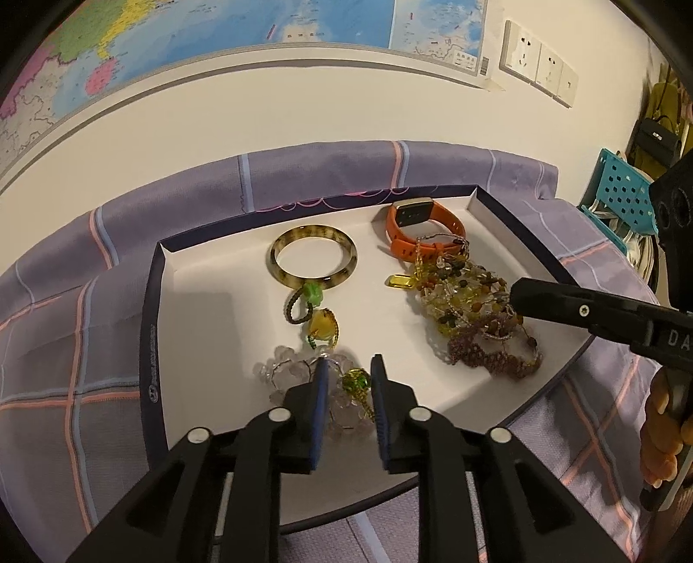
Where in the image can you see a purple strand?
(490, 355)

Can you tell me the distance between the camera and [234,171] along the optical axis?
8.46 inches

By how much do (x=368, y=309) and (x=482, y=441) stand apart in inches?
4.40

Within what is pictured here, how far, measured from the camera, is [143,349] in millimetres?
108

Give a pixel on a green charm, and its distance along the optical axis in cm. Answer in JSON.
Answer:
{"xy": [312, 293], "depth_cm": 15.8}

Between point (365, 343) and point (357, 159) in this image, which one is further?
point (357, 159)

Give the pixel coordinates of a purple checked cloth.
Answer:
[65,347]

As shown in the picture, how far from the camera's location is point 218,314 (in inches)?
6.15

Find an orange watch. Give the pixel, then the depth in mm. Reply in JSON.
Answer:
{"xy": [412, 247], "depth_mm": 184}

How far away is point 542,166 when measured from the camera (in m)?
0.361

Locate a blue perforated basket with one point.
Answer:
(624, 191)

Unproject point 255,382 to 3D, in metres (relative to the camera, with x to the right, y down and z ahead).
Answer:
(-0.049, 0.045, 0.132)

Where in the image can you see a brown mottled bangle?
(277, 249)

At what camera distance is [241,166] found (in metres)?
0.216

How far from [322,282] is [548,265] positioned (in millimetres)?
196

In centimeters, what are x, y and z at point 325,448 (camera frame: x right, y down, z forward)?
(-1.1, 7.2, 11.4)

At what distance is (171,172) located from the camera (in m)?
0.199

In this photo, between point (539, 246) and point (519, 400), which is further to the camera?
point (539, 246)

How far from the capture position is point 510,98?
0.253m

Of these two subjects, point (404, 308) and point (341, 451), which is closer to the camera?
point (341, 451)

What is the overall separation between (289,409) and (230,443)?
0.024 meters

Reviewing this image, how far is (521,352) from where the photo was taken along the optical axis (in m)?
0.153

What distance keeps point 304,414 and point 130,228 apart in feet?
0.835
